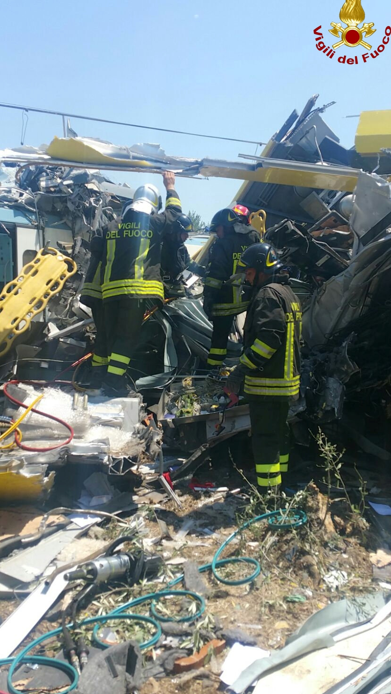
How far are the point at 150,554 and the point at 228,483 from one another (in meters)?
1.41

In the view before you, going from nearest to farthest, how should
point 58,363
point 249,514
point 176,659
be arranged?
point 176,659 < point 249,514 < point 58,363

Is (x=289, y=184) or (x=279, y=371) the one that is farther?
(x=289, y=184)

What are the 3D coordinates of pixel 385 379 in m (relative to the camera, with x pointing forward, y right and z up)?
(4.46, 1.69, -0.29)

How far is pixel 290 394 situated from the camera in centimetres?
378

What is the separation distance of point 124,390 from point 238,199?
4.69 metres

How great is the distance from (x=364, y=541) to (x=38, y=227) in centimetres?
568

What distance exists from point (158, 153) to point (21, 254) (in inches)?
104

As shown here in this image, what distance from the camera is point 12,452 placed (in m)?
3.49

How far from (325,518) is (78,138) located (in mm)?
4046

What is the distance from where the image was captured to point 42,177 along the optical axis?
24.1 ft

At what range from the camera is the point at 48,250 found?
204 inches

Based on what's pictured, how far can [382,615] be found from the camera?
261 cm

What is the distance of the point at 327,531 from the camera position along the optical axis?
10.9ft

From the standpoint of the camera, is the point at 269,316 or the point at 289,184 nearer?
the point at 269,316

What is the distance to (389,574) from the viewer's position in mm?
3001

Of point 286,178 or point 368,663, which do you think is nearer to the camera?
point 368,663

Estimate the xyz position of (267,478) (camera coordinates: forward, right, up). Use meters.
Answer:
(3.75, 0.54, -0.98)

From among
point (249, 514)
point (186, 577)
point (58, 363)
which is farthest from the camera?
point (58, 363)

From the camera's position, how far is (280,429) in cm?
386

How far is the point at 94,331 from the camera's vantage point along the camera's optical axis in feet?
18.0

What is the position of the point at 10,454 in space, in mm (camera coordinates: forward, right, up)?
(3443, -1262, -735)

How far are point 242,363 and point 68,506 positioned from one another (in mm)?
1663
